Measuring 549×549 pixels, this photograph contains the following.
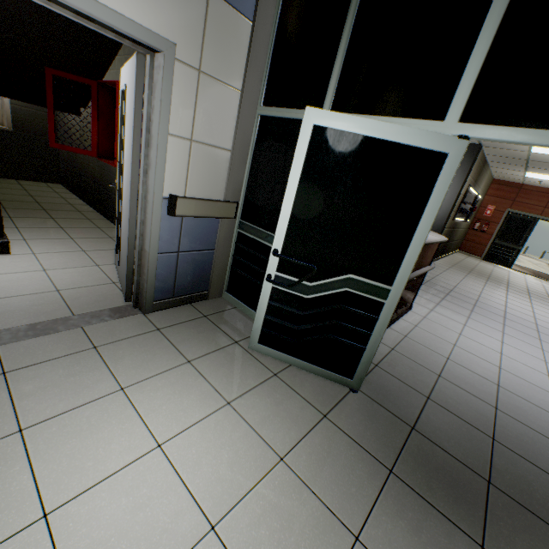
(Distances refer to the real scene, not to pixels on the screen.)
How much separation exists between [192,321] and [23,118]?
262 inches

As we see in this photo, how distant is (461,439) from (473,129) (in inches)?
85.9

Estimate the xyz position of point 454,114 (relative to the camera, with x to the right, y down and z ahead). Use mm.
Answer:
(1074, -956, 1641)

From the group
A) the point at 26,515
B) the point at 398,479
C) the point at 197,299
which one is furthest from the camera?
the point at 197,299

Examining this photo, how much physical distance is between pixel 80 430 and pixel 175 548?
799 millimetres

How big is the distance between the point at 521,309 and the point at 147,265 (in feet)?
24.8

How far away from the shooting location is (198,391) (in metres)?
1.94

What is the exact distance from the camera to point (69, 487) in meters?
1.27

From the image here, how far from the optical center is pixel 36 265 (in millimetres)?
2988

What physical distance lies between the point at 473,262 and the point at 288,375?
11.7 metres

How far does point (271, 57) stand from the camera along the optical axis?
2.47 metres

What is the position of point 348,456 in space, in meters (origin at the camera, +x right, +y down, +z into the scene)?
(0.47, 1.16, 1.75)

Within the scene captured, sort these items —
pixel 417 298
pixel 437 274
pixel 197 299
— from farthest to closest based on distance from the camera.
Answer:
pixel 437 274 > pixel 417 298 > pixel 197 299

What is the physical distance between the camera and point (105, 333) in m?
2.27

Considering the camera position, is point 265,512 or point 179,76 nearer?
point 265,512

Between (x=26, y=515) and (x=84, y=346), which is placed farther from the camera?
(x=84, y=346)

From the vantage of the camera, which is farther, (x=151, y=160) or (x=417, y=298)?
(x=417, y=298)

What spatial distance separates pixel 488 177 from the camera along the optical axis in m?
10.5

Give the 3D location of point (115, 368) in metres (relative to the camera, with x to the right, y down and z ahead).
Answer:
(-1.14, 0.67, 1.96)

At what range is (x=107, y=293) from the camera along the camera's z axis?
2807 mm

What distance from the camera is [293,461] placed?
164 cm

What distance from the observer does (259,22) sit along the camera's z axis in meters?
2.29

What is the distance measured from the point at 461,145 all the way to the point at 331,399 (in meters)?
1.96
